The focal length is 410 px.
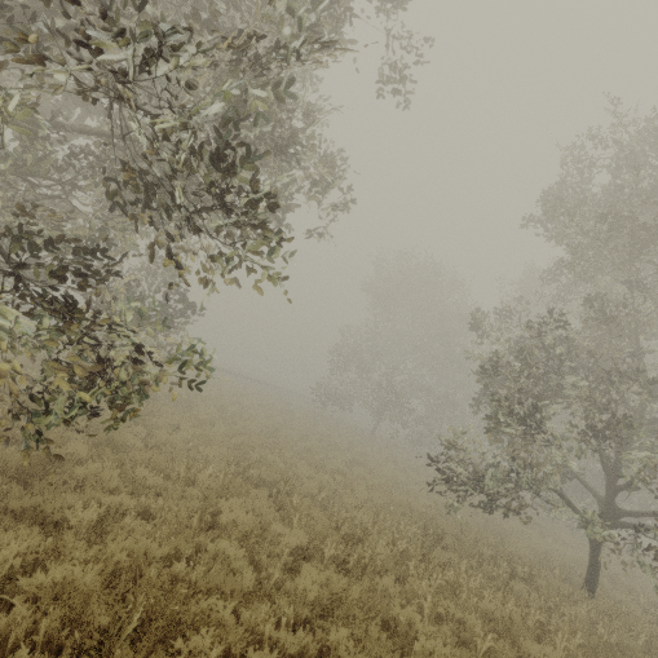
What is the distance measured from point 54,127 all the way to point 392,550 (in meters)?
10.3

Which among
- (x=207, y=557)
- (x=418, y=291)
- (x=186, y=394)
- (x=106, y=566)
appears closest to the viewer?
(x=106, y=566)

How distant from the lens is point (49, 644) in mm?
3815

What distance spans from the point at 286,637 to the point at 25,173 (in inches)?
373

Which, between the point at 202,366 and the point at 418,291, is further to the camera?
the point at 418,291

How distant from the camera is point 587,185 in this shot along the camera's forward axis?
42.1 feet

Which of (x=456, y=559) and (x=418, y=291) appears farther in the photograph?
(x=418, y=291)

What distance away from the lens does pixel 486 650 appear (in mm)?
5830

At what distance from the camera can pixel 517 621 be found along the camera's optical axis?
6753 millimetres

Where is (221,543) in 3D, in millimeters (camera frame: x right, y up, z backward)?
(-1545, -3155, -6114)

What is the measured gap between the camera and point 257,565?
6.61 metres

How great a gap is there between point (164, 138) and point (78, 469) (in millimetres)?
5466

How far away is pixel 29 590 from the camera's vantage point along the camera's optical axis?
12.8 ft

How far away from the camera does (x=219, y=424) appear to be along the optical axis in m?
15.4

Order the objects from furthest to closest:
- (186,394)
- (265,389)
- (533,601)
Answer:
(265,389), (186,394), (533,601)

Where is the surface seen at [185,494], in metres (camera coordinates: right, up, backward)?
(-2.63, -3.09, -7.84)

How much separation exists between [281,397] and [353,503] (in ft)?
97.9

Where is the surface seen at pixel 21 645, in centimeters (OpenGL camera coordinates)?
(-266, -277, -375)

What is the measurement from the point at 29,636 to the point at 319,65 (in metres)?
6.23

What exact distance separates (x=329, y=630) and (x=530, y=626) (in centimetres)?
423

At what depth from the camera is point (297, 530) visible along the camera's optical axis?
7.78m

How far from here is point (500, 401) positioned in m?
9.79

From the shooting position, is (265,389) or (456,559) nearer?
(456,559)
